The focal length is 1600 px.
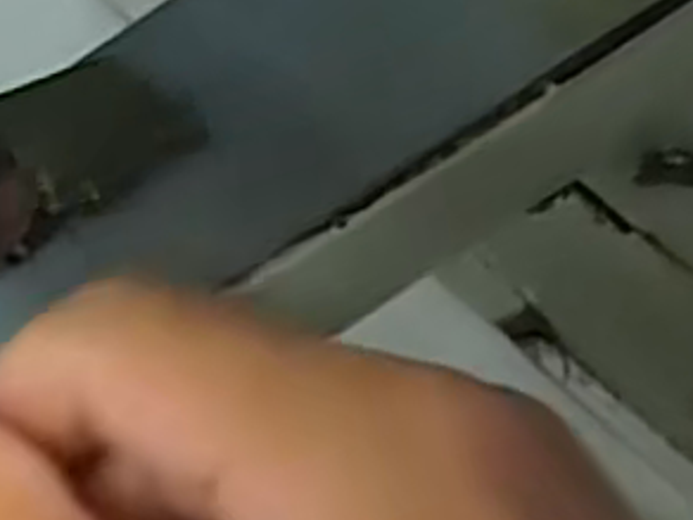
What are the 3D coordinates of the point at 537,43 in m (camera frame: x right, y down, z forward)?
(0.034, -0.038, 0.282)

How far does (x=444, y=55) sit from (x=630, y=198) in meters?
0.108

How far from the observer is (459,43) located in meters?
0.279

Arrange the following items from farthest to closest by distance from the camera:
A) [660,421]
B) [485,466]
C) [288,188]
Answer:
[660,421] → [288,188] → [485,466]

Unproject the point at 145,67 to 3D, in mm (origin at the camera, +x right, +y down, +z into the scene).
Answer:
(-33, -32, 264)

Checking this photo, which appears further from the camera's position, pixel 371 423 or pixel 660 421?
pixel 660 421

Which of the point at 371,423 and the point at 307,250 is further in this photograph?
the point at 307,250

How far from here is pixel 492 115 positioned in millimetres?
273

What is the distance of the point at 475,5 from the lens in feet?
0.935

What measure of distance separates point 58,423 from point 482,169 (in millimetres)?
102

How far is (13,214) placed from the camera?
0.232m

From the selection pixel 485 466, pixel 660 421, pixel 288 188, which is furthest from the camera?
pixel 660 421

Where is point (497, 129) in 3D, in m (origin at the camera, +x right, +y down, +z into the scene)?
(0.026, -0.022, 0.274)

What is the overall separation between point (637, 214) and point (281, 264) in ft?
0.472

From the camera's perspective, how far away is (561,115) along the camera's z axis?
0.933 feet

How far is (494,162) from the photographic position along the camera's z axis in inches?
10.85

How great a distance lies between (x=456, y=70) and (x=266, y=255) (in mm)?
52

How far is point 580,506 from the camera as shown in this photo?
0.600 ft

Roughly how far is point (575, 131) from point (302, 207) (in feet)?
0.209

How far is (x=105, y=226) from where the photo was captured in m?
0.251

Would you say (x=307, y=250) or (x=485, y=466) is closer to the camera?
(x=485, y=466)

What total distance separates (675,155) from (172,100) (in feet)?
0.416

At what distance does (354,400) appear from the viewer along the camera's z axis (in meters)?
0.180
